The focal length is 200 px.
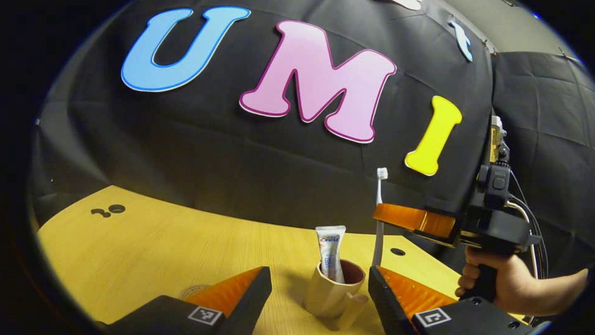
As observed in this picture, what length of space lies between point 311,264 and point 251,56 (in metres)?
0.557

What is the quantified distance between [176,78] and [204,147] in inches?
8.48

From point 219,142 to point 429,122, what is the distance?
61.9 centimetres

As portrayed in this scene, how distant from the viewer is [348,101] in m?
0.466

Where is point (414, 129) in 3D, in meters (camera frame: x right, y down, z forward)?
(0.352, -0.140, 0.518)

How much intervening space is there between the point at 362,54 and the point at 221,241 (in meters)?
0.636

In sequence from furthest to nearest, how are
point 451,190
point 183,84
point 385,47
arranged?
1. point 451,190
2. point 385,47
3. point 183,84

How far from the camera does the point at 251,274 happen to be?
0.122 metres

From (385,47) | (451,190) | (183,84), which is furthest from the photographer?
(451,190)

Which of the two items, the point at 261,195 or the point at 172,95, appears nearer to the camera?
the point at 172,95

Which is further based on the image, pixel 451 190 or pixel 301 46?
pixel 451 190

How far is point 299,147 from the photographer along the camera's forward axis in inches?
19.34

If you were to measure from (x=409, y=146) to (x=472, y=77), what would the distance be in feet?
1.668

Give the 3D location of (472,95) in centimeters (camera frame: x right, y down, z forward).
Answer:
(66.9, -35.4, 50.2)

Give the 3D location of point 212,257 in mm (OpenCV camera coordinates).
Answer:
(-173, 193, 326)

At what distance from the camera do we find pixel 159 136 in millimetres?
421

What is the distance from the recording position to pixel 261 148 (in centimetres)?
48.0

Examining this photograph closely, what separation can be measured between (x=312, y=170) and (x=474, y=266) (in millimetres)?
436

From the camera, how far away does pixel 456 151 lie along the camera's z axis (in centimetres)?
55.6

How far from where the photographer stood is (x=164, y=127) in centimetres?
41.5

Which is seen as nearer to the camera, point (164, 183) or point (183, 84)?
point (183, 84)

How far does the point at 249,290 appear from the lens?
0.099 m

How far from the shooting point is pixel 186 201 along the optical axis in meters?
0.502
